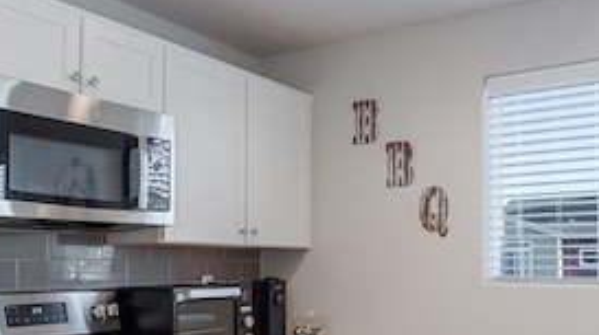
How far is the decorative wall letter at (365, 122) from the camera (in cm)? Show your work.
Edge pixels: (365, 98), (365, 144)
Physical span ≈ 21.2 cm
Span in the image = 144 − 98 = 46 px
Focal length ≈ 690 px
Distance from the camera = focal length × physical span ÷ span in the image = 690 × 21.2 ÷ 46 = 318.0 cm
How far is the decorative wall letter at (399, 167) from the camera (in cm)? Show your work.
Edge pixels: (399, 140), (400, 188)
Physical span ≈ 21.4 cm
Span in the image = √((400 − 399)² + (188 − 140)²) = 48 px
Distance from the camera = focal length × physical span ÷ span in the image = 690 × 21.4 ÷ 48 = 307.6 cm
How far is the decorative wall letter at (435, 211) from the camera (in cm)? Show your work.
Edge pixels: (435, 185), (434, 234)
Physical span ≈ 21.2 cm
Span in the image = √((435 − 434)² + (234 − 185)²) = 49 px
Distance from the camera = focal length × physical span ÷ span in the image = 690 × 21.2 ÷ 49 = 298.5 cm
